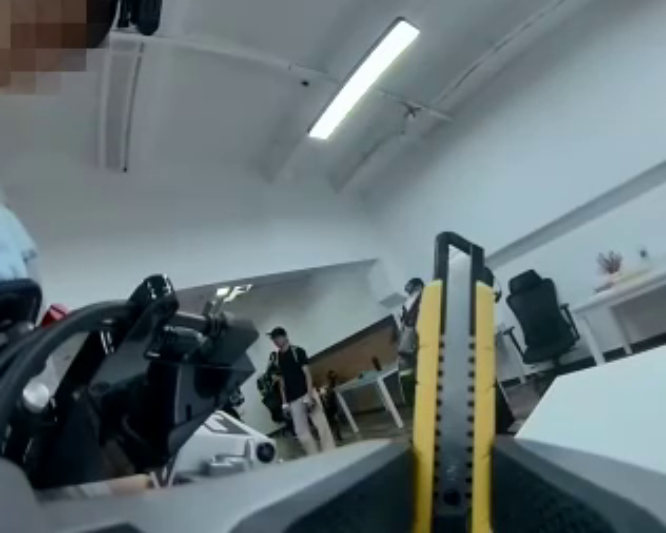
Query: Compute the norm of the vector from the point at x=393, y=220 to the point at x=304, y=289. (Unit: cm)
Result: 235cm.
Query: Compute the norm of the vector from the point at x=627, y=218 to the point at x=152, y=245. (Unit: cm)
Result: 417cm.
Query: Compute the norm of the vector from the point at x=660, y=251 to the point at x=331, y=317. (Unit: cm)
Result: 449cm.
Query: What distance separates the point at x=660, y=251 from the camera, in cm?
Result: 165cm.
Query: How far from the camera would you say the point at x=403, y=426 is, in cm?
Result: 349cm.
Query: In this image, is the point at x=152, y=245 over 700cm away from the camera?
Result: No.
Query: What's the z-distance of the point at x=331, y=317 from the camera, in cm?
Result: 518cm.
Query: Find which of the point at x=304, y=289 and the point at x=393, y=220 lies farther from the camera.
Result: The point at x=304, y=289.
